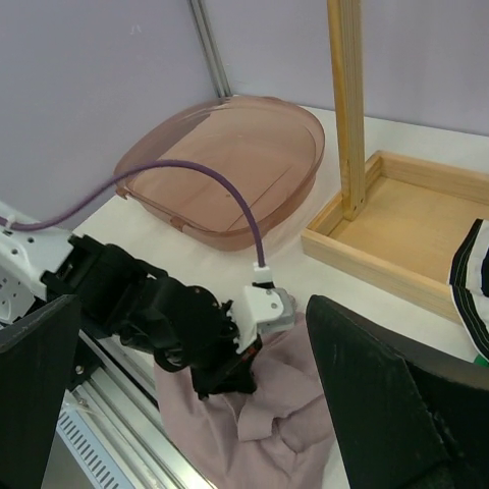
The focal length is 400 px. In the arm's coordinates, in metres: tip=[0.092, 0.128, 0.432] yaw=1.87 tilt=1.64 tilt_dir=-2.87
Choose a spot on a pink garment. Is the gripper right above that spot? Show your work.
Pink garment: pixel (267, 438)
Going straight down, the gripper lands: below the picture
Gap right in the picture ~ -0.042 m
Gap up in the picture ~ 0.080 m
Picture right, in the arm's axes = (cos(yaw), sin(yaw)) = (cos(1.87), sin(1.87)) = (-0.295, 0.956)
Picture up, in the arm's axes = (-sin(yaw), cos(yaw)) = (-0.956, -0.295)
Move = gap right * picture right + gap up * picture up = -0.042 * (-0.295, 0.956) + 0.080 * (-0.956, -0.295) = (-0.064, -0.064) m
New position = tip + move = (0.092, 0.128) + (-0.064, -0.064) = (0.028, 0.064) m
Distance to move = sqrt((-0.064)**2 + (-0.064)**2) = 0.091 m
Lined up (within 0.02 m)? 0.091 >= 0.02, so no
